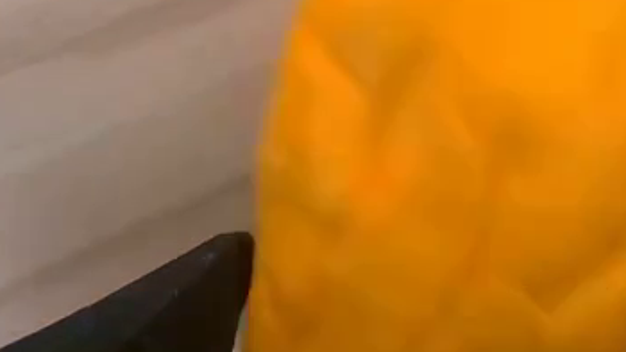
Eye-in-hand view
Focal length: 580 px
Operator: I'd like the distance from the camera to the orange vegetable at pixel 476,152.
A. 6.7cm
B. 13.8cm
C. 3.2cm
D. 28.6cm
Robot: A
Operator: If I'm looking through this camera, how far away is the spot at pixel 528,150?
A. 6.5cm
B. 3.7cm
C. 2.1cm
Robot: A
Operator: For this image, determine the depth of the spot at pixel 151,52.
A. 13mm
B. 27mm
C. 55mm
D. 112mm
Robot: D
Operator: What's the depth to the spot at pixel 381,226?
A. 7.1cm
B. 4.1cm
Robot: A
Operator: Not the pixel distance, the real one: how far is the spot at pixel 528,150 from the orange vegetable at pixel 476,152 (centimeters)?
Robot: 0.6cm
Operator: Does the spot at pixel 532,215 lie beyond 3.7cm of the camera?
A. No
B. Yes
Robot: B
